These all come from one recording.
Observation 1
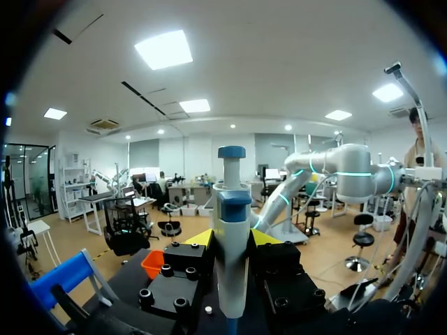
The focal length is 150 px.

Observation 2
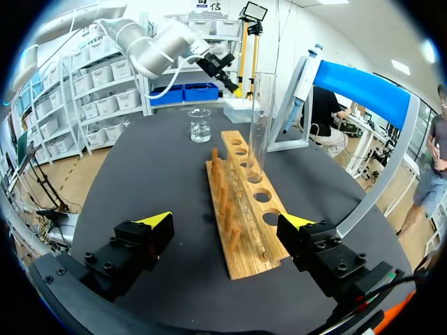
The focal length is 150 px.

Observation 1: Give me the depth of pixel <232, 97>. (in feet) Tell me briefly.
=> Looks like 8.9 ft.
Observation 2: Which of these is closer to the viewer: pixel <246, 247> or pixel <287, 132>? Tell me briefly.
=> Pixel <246, 247> is closest.
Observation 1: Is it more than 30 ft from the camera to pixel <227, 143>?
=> nope
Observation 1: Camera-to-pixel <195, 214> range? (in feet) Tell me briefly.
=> Roughly 12.3 ft.
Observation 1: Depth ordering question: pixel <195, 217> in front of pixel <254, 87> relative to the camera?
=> nope
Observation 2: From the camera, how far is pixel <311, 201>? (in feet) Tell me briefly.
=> About 0.8 ft from the camera.
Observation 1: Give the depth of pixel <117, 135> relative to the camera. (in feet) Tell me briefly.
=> That's 12.8 ft.
